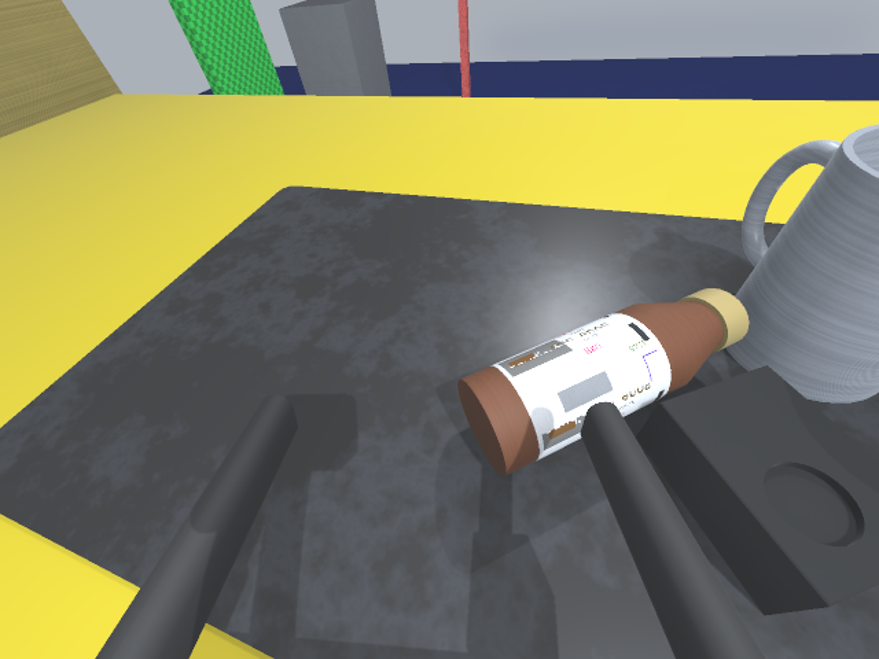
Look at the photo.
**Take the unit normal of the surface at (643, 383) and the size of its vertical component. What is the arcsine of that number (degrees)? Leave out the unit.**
32

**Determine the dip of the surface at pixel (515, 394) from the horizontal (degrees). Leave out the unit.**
10

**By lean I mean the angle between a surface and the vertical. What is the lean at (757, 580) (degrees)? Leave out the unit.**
0

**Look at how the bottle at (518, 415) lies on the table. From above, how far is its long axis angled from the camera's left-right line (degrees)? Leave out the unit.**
24

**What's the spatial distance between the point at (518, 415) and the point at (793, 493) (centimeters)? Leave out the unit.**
9

